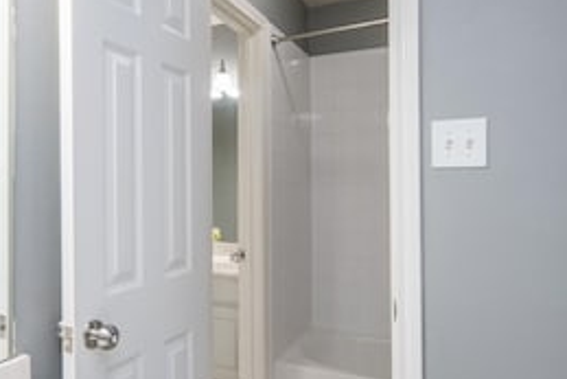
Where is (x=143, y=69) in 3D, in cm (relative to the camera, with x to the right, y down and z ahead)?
(-38, -31, 120)

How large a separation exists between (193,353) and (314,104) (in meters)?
2.05

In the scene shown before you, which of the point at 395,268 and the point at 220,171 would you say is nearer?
the point at 395,268

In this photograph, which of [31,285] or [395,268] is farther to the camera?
[395,268]

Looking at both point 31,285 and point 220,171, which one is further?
point 220,171

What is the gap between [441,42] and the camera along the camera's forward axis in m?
1.35

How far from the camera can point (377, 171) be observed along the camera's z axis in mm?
3045

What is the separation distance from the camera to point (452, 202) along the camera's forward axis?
134cm

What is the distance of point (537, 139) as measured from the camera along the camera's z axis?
1293 millimetres

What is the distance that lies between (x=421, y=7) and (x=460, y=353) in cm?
91

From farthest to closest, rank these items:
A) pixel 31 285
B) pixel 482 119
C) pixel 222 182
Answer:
pixel 222 182
pixel 482 119
pixel 31 285

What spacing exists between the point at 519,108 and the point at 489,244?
343 mm

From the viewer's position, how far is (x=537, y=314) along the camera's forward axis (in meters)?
1.29

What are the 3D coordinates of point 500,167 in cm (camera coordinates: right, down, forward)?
(51, -5, 131)

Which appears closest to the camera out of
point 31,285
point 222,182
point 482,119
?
point 31,285

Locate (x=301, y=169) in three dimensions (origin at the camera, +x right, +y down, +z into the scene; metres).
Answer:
(0.05, -0.12, 2.98)

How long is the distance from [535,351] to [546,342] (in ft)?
0.11

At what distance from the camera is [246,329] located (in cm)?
234

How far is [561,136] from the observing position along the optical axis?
4.20 feet

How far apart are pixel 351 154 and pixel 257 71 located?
994 mm

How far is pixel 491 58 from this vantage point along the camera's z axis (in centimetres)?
132

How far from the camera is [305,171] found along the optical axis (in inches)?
121

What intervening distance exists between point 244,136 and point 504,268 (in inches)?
53.6
